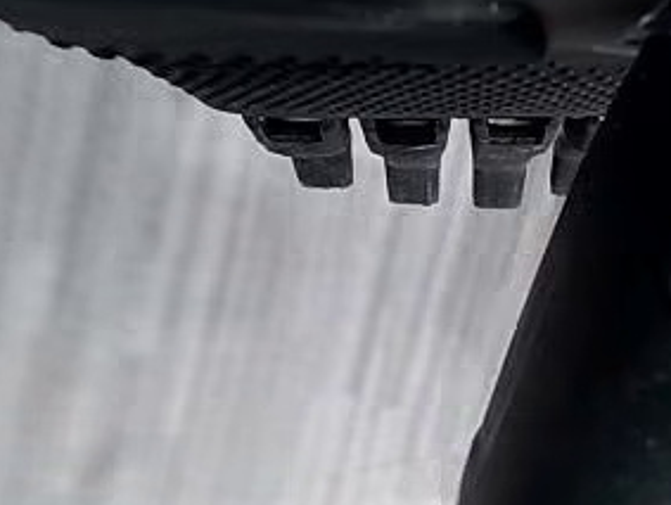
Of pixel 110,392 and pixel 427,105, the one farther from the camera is pixel 110,392.
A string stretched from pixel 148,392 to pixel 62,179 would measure 261 millimetres.
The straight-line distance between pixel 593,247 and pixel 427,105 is 51 millimetres.
